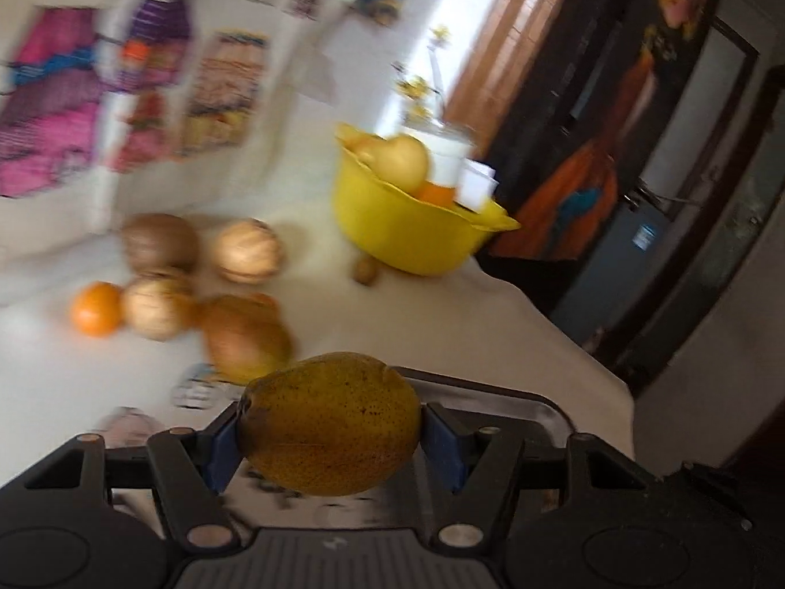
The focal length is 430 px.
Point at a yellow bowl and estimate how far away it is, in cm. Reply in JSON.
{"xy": [416, 237], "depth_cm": 39.6}
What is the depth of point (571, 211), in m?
0.957
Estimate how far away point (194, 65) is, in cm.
24.1
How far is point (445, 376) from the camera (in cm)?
32.6
